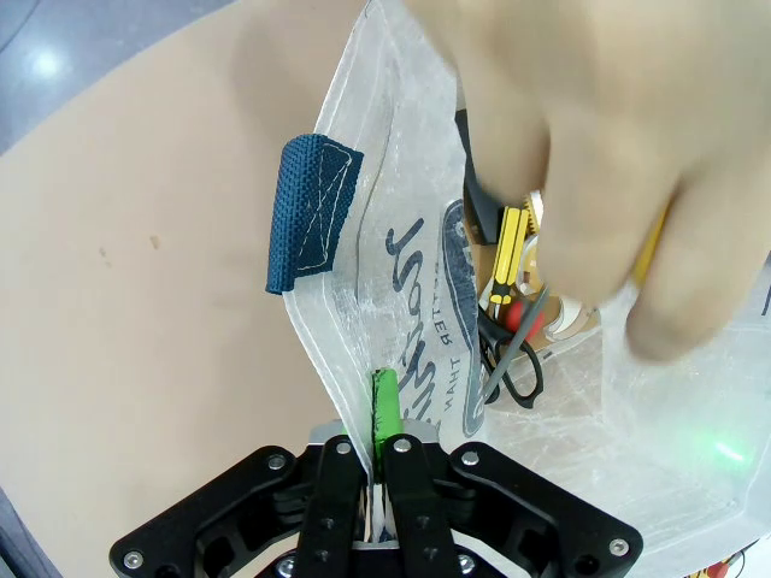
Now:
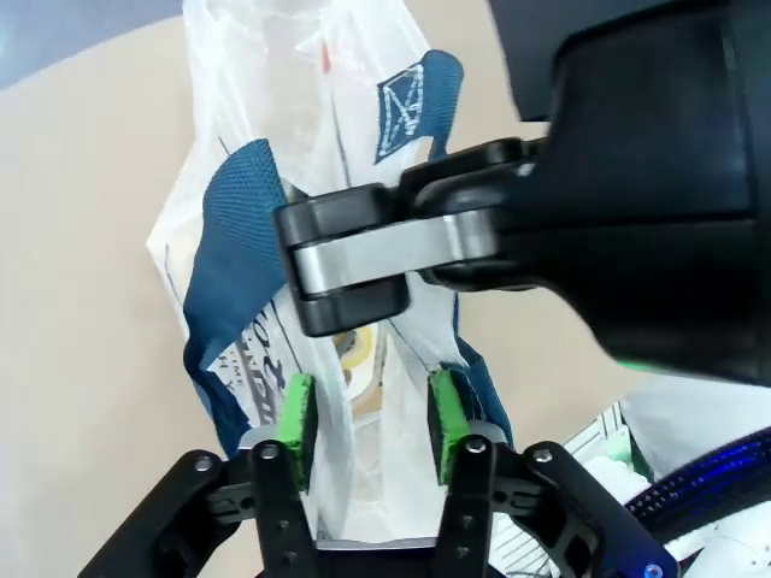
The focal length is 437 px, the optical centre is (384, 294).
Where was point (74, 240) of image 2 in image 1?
[254, 182]
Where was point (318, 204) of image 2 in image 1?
moved
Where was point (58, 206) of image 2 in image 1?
[231, 150]
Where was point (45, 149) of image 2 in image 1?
[206, 97]
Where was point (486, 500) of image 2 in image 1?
on the gripper
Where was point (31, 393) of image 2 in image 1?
[211, 348]
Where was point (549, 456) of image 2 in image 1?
on the gripper
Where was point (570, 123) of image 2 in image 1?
on the gripper
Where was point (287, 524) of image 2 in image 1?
on the gripper
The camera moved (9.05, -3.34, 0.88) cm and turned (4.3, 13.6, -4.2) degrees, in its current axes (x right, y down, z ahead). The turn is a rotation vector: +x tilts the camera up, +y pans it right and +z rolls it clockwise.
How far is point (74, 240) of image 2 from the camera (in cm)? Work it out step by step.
Same point in image 1: (254, 182)
Lens distortion: too large to triangulate
Depth: about 31.9 cm
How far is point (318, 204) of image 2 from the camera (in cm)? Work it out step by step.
Same point in image 1: it moved, so can't triangulate
Depth: about 8.9 cm
